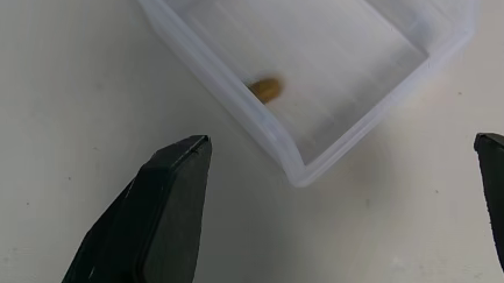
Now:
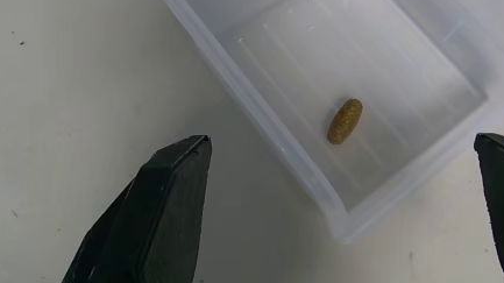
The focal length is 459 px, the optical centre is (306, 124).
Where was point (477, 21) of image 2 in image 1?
out of view
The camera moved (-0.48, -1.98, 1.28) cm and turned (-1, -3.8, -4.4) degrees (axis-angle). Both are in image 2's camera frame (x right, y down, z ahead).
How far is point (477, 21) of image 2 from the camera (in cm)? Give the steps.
Match in image 1: out of view, so can't triangulate
Depth by eye ≈ 19.7 cm
